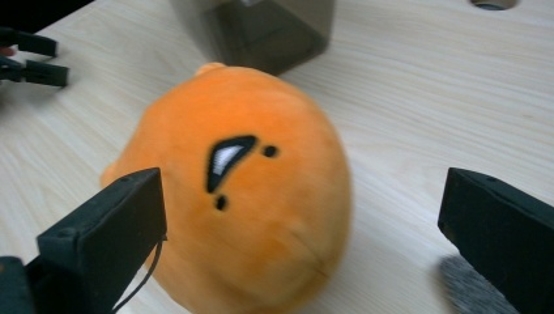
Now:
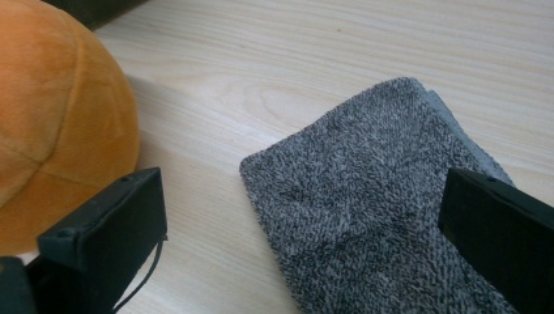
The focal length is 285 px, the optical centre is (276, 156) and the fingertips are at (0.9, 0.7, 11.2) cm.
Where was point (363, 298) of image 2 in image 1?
out of view
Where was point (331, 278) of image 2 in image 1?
out of view
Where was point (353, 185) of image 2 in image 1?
out of view
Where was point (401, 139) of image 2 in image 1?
out of view
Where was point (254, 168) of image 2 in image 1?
[463, 273]
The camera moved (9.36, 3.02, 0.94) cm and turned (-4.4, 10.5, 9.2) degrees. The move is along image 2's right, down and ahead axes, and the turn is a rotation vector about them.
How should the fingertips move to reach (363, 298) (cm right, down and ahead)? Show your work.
In image 1: out of view, so can't triangulate
Estimated depth ≈ 13.2 cm
Right of the camera = (x - centre x) × depth / focal length = (363 - 276) × 13.2 / 285 = 4.0 cm
Down from the camera = (y - centre y) × depth / focal length = (298 - 156) × 13.2 / 285 = 6.6 cm
From the fingertips = (right, down, depth) - fingertips = (4.0, 6.6, 13.2) - (0.9, 0.7, 11.2) = (3.1, 5.9, 2.0) cm
If I closed now, would that point be between the fingertips? no
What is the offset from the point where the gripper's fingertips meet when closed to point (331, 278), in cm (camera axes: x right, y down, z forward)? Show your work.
In image 1: out of view, so can't triangulate
Estimated depth ≈ 13.6 cm
Right of the camera = (x - centre x) × depth / focal length = (331 - 276) × 13.6 / 285 = 2.6 cm
Down from the camera = (y - centre y) × depth / focal length = (278 - 156) × 13.6 / 285 = 5.8 cm
From the fingertips = (right, down, depth) - fingertips = (2.6, 5.8, 13.6) - (0.9, 0.7, 11.2) = (1.7, 5.1, 2.4) cm
If I closed now, would that point be between the fingertips? no
